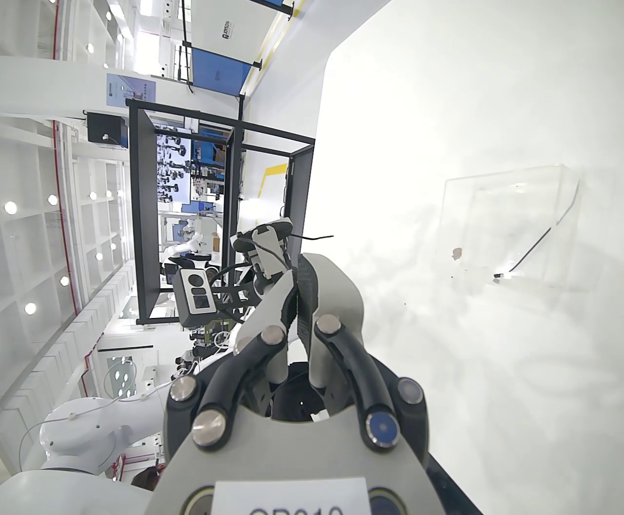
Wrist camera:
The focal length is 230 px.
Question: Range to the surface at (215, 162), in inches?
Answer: The depth is 117.0 inches.

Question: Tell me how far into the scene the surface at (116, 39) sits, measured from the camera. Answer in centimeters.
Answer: The depth is 367.2 centimeters.

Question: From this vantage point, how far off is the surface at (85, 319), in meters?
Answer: Maybe 3.321 meters.

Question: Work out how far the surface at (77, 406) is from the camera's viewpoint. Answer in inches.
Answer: I'd estimate 14.7 inches.

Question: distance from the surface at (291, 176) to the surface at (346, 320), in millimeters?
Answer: Close to 1179 millimeters.

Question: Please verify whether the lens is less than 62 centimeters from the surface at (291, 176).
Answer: No

